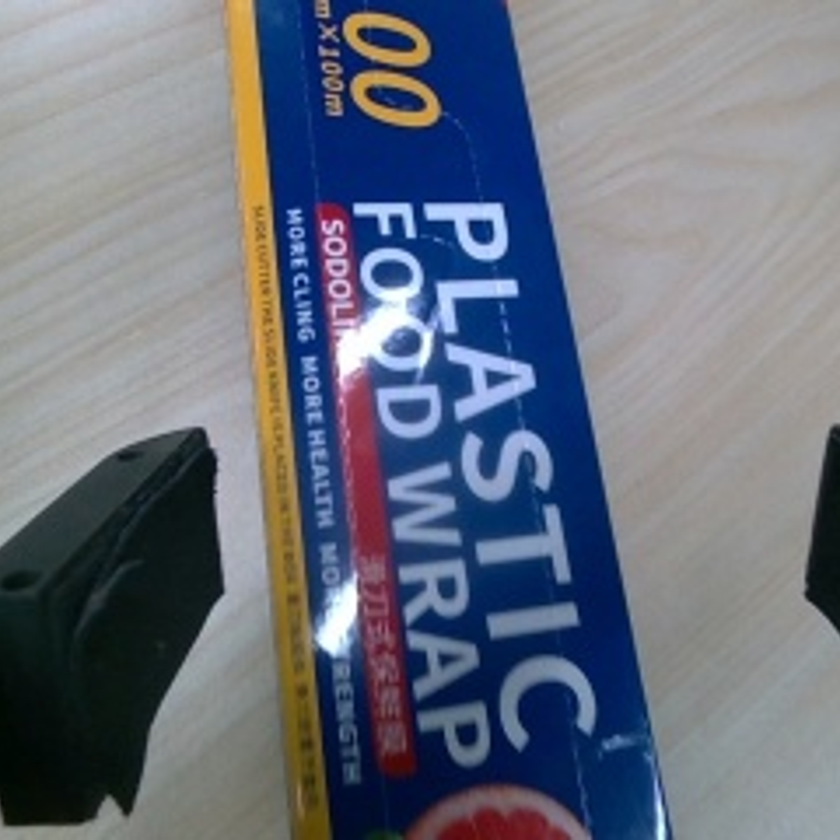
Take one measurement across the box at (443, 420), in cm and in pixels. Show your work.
Actual size ≈ 4.7 cm
Edges: (261, 436), (585, 408)
Size in pixels = sqrt((585 - 261)^2 + (436 - 408)^2) = 325 px
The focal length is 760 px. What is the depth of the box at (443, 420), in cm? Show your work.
Depth = focal length * actual size / size in pixels = 760 * 4.7 / 325 = 11.0 cm
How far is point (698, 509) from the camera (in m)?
0.17
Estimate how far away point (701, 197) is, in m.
0.20
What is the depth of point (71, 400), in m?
0.15
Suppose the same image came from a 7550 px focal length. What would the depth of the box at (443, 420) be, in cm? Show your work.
Depth = focal length * actual size / size in pixels = 7550 * 4.7 / 325 = 109.2 cm
